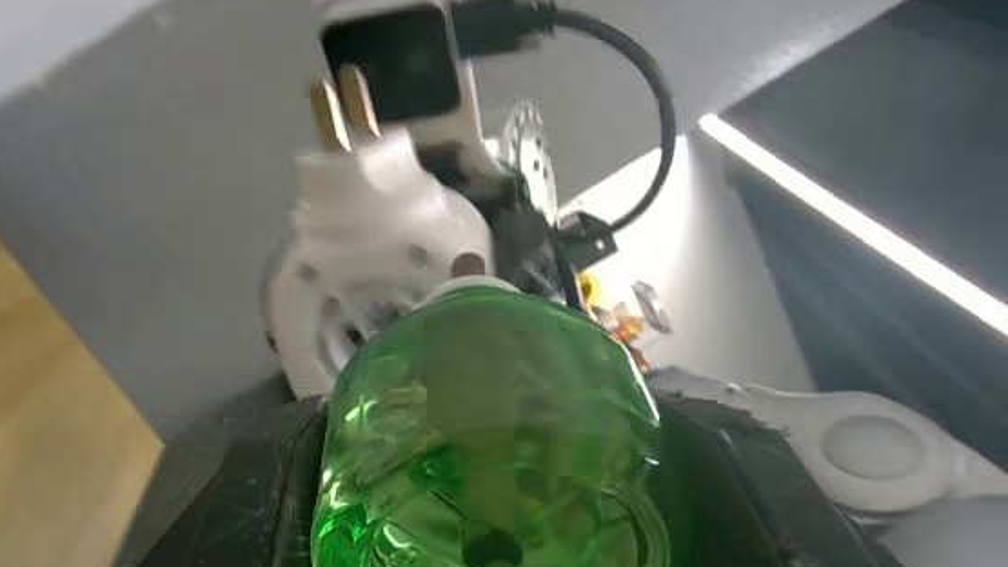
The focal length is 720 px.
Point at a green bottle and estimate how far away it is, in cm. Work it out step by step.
Pixel: (493, 540)
Endpoints: (322, 476), (647, 476)
Span in the image = 647 - 322 = 325 px
Physical span: about 3.7 cm
Depth = focal length * physical span / span in the image = 720 * 3.7 / 325 = 8.2 cm
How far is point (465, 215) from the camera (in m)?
0.176
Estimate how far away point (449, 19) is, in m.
0.217
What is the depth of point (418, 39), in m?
0.217
